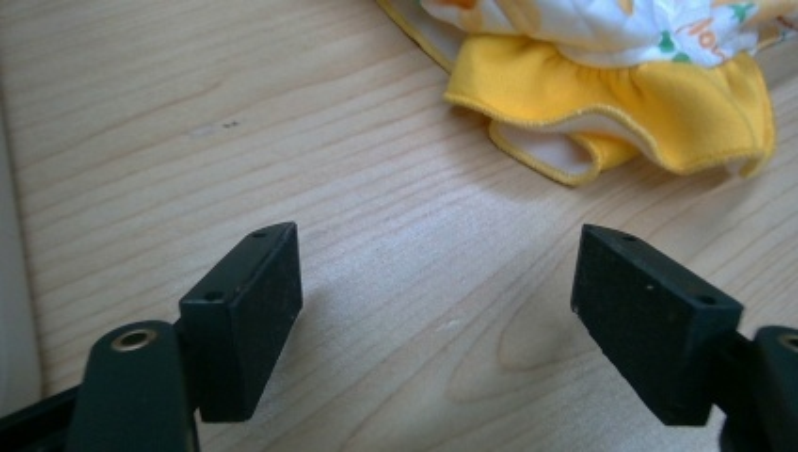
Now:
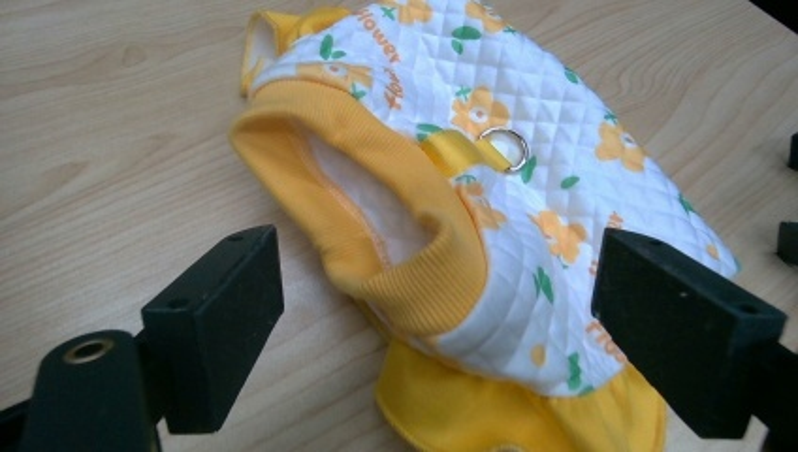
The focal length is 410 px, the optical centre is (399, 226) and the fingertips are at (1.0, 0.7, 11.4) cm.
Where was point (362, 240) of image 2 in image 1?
out of view
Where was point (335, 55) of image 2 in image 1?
out of view
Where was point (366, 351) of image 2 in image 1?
[434, 81]
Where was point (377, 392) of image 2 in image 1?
[446, 92]
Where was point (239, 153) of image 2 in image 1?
out of view
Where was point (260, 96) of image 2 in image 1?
out of view
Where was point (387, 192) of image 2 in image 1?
out of view
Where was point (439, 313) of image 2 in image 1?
out of view
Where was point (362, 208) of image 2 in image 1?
out of view
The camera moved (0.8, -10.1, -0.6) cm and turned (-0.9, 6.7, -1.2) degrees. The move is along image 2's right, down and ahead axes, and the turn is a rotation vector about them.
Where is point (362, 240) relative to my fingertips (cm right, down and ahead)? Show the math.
Same point in image 1: out of view, so can't triangulate
Estimated depth ~ 13.9 cm
Right of the camera = (x - centre x) * depth / focal length = (362 - 399) * 13.9 / 410 = -1.3 cm
Down from the camera = (y - centre y) * depth / focal length = (240 - 226) * 13.9 / 410 = 0.5 cm
From the fingertips = (right, down, depth) - fingertips = (-1.3, 0.5, 13.9) - (1.0, 0.7, 11.4) = (-2.3, -0.2, 2.5) cm
Between the fingers? no
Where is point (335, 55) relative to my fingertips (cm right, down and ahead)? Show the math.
Same point in image 1: out of view, so can't triangulate
Estimated depth ~ 16.1 cm
Right of the camera = (x - centre x) * depth / focal length = (335 - 399) * 16.1 / 410 = -2.5 cm
Down from the camera = (y - centre y) * depth / focal length = (55 - 226) * 16.1 / 410 = -6.7 cm
From the fingertips = (right, down, depth) - fingertips = (-2.5, -6.7, 16.1) - (1.0, 0.7, 11.4) = (-3.5, -7.4, 4.7) cm
Between the fingers? no
